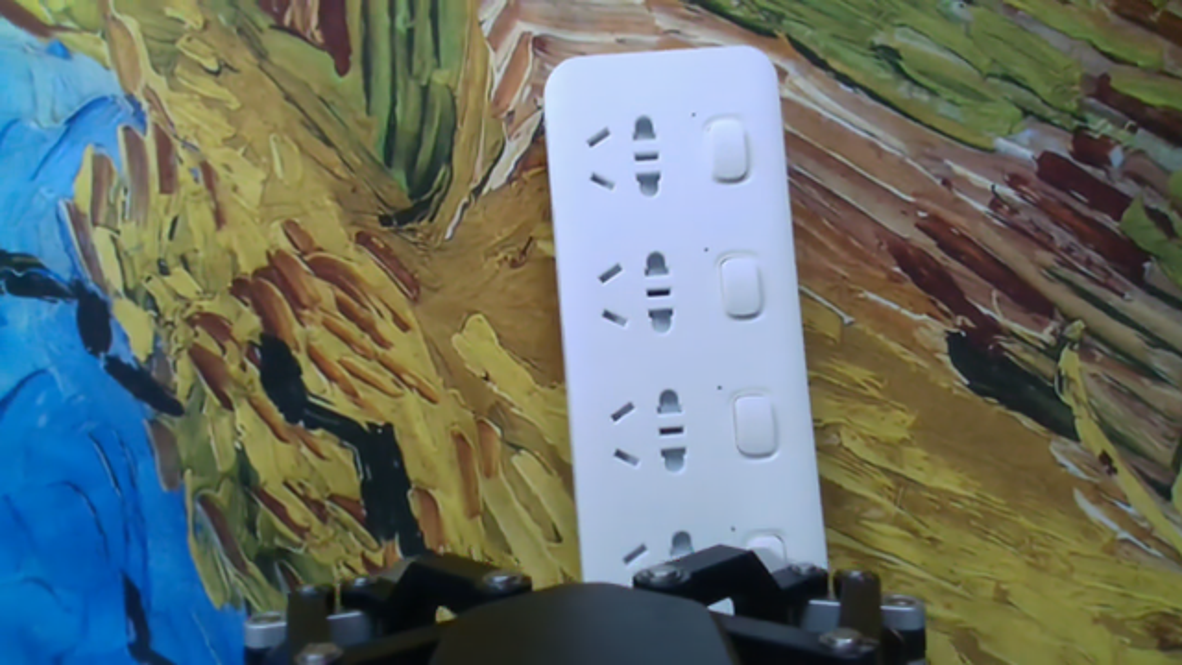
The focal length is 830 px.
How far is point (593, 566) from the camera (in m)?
0.245
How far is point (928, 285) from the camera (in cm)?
28.6
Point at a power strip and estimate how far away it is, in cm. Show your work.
Location: (675, 296)
Edge pixels: (562, 324), (799, 304)
Size in the image = sqrt((799 - 562)^2 + (324 - 304)^2) = 238 px
Real size: about 7.2 cm
Depth = focal length * real size / size in the image = 830 * 7.2 / 238 = 25.1 cm
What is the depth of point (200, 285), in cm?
27.5
